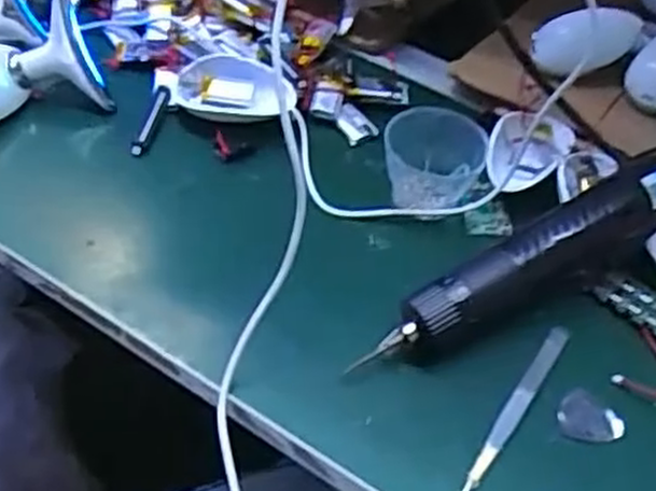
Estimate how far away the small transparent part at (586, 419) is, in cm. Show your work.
Opposite edges: (557, 420), (623, 420)
True span ≈ 3.5 cm
Span in pixels = 623 - 557 = 66 px
Focal length ≈ 830 px
Distance = focal length * true span / span in pixels = 830 * 3.5 / 66 = 44.0 cm
